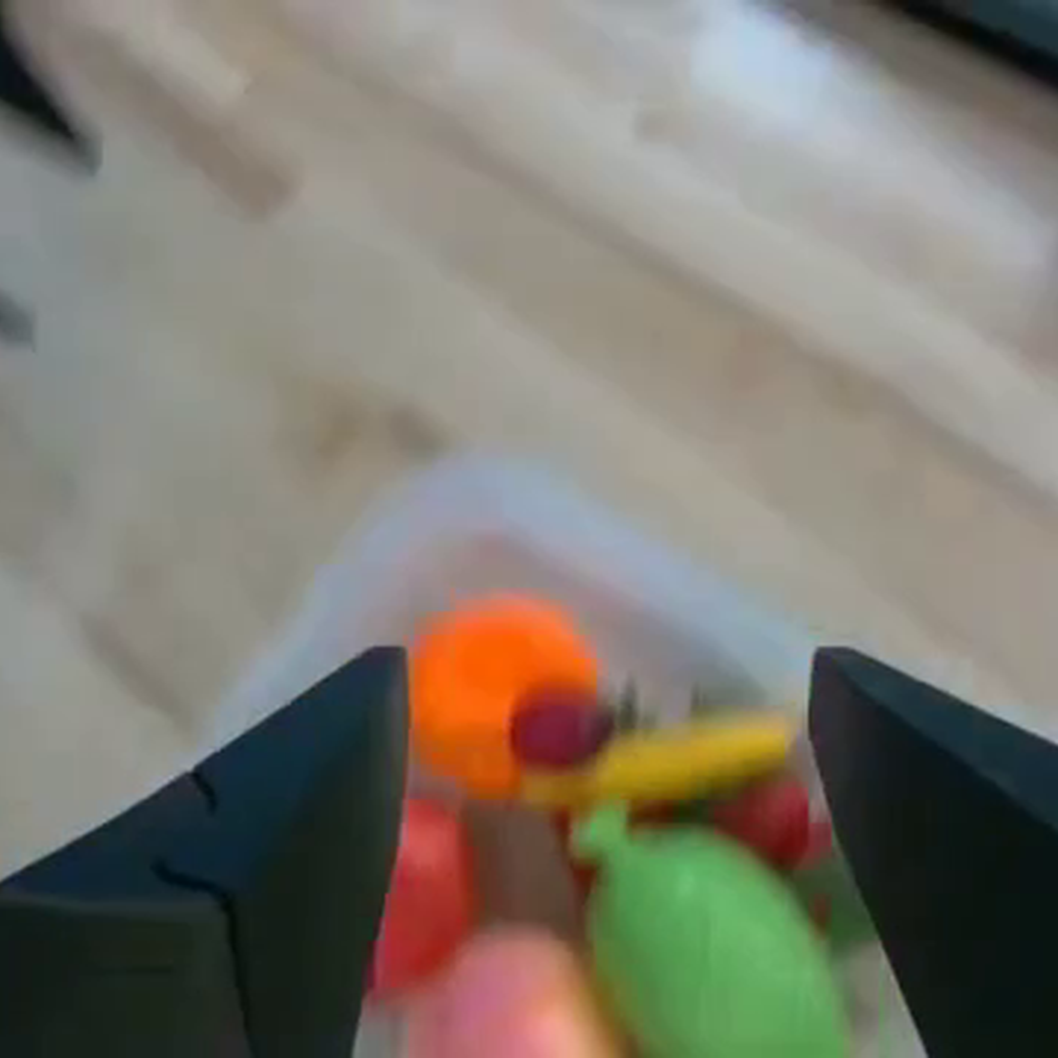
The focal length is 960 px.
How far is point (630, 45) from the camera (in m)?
0.361
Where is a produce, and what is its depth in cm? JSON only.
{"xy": [621, 853], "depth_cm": 21.5}
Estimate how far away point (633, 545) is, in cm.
29.0
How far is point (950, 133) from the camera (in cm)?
32.9
